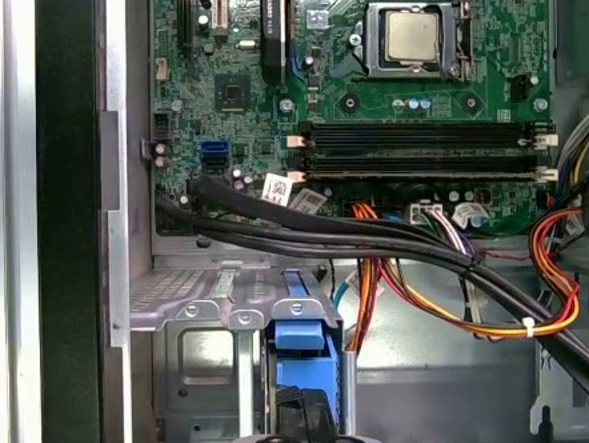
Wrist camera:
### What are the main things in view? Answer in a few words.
Circuit board, processor, memory slots, cables, metal bracket

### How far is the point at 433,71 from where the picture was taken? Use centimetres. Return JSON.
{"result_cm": 31.7}

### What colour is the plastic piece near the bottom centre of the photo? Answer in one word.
Blue

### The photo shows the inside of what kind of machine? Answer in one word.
Computer

